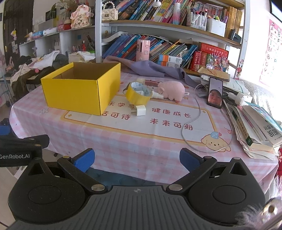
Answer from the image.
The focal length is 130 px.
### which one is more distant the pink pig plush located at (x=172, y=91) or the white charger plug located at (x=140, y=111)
pink pig plush

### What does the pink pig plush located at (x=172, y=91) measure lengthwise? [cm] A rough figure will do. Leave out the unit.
11

